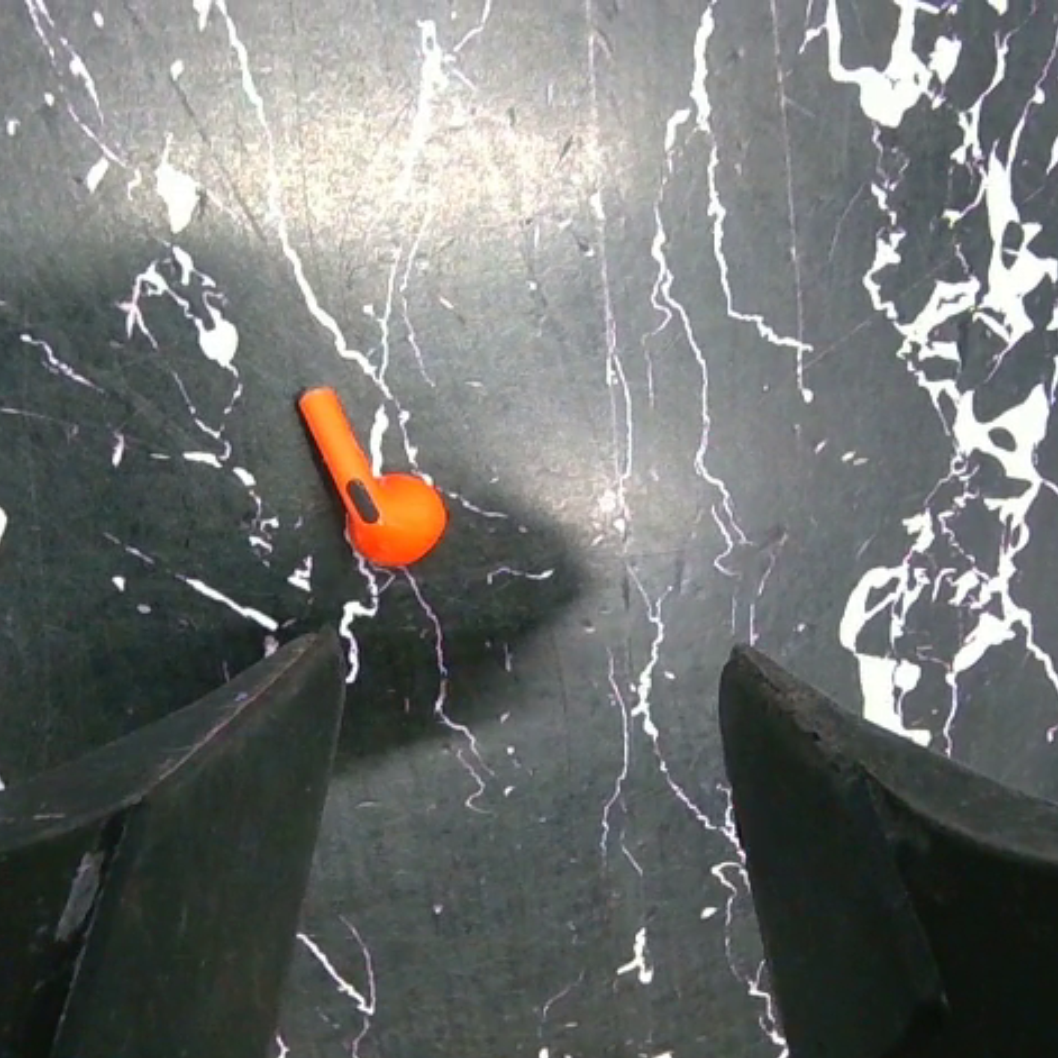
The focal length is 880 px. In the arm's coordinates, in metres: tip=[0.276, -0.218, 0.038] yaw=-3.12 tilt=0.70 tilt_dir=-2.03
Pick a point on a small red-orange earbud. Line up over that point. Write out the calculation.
Small red-orange earbud: pixel (396, 511)
Going straight down, the gripper lands at: (485, 615)
Offset right in the image: about -0.019 m
Offset up in the image: about 0.024 m
Image right, in the arm's axes = (cos(yaw), sin(yaw)) = (cos(-3.12), sin(-3.12)) = (-1.000, -0.022)
Image up, in the arm's axes = (-sin(yaw), cos(yaw)) = (0.022, -1.000)
Move = offset right * image right + offset up * image up = -0.019 * (-1.000, -0.022) + 0.024 * (0.022, -1.000) = (0.020, -0.024) m
New position = tip + move = (0.276, -0.218) + (0.020, -0.024) = (0.296, -0.242) m
Distance to move = sqrt(0.020^2 + (-0.024)^2) = 0.031 m
Lined up already (within 0.02 m)? 0.031 >= 0.02, so no
